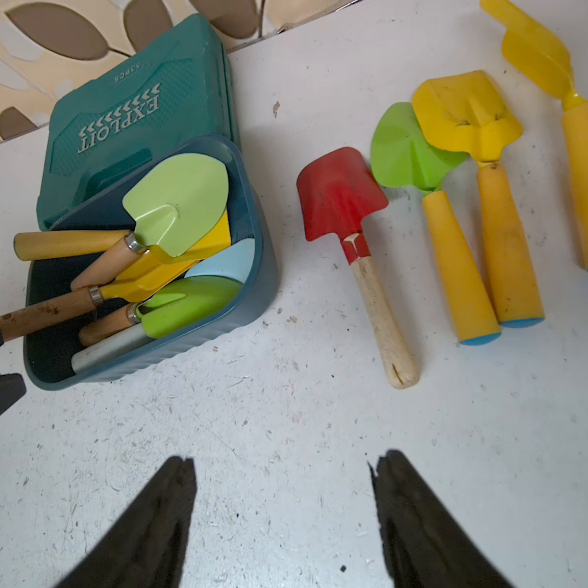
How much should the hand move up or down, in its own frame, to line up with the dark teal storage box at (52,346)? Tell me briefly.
It's 99 millimetres down.
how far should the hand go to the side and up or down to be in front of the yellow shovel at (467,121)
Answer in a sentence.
To point right at the yellow shovel at (467,121), I need to shift 138 millimetres right and 81 millimetres up.
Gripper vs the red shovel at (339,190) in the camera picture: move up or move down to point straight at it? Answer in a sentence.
In my own camera frame, to point at the red shovel at (339,190) I have to go up.
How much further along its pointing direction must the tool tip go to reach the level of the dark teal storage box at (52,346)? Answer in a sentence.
Counting only the direction the gripper points, the dark teal storage box at (52,346) is ahead of the jaw tips by 192 millimetres.
